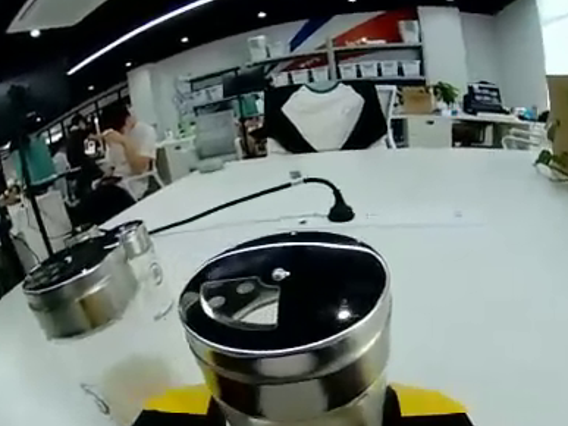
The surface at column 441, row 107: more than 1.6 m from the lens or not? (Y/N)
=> Y.
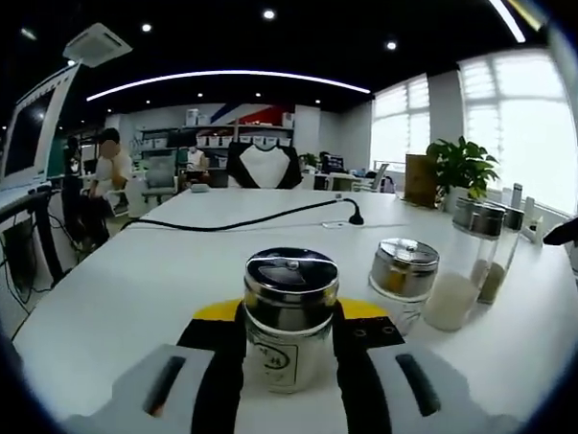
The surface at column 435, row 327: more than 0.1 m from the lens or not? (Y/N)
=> Y.
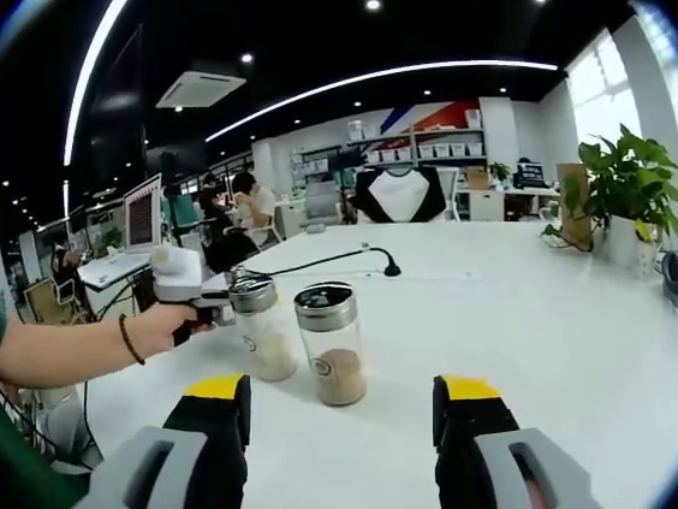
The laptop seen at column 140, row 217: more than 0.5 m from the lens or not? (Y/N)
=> Y.
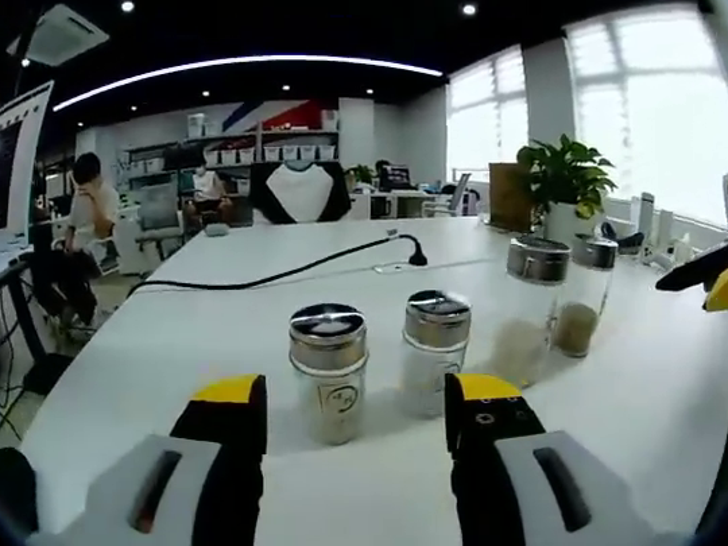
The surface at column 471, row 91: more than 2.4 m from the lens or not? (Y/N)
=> Y.
